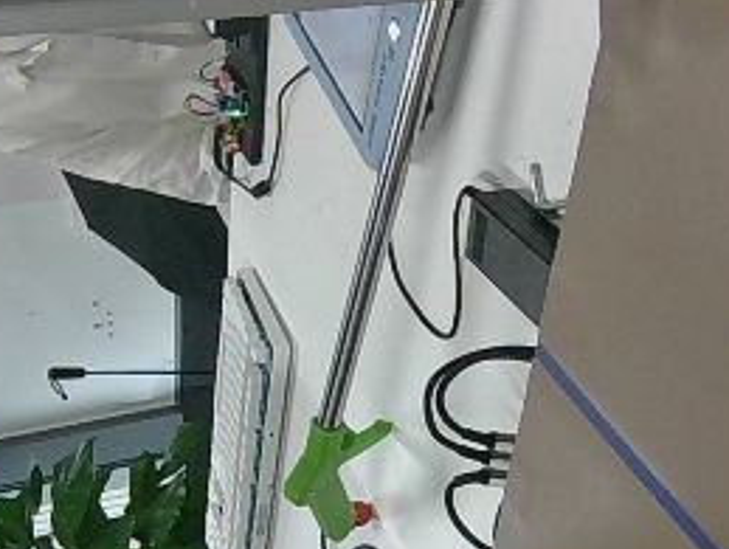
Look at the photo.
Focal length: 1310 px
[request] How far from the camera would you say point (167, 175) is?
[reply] approximately 161.4 cm
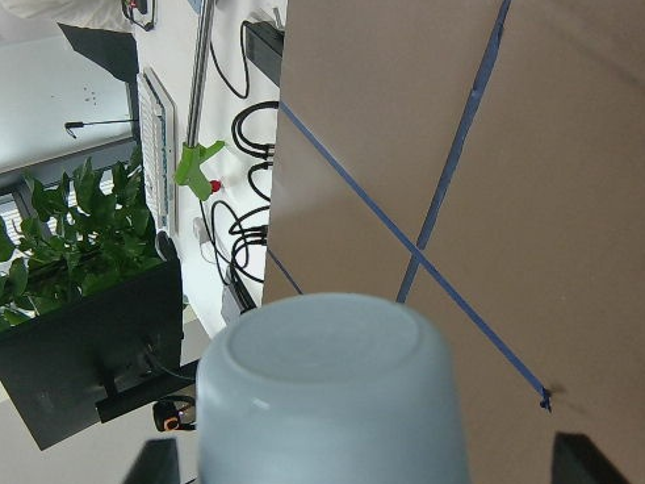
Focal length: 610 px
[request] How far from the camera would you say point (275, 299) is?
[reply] approximately 87.1 cm
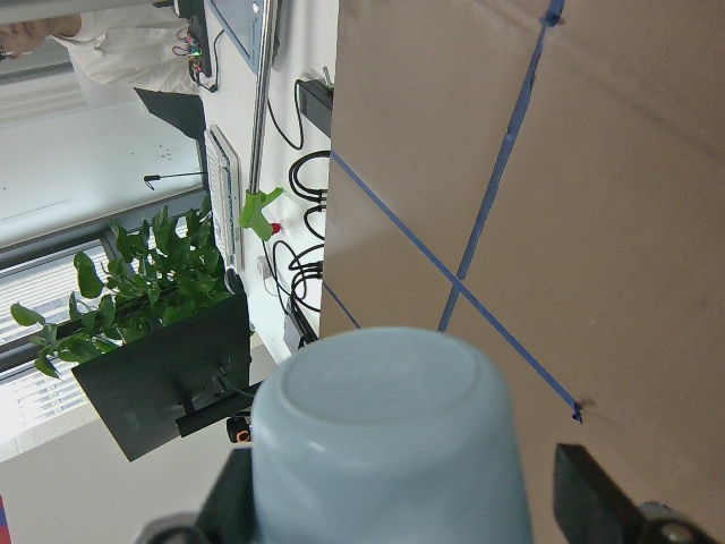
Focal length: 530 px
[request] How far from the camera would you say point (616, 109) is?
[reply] approximately 31.2 cm
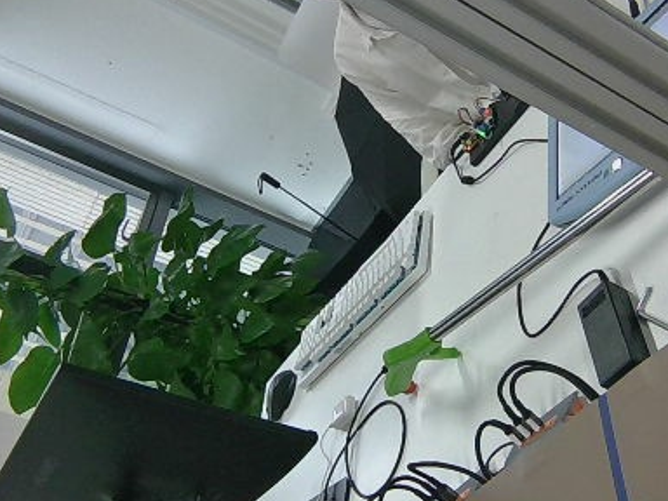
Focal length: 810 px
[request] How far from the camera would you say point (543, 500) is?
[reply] approximately 66.2 cm
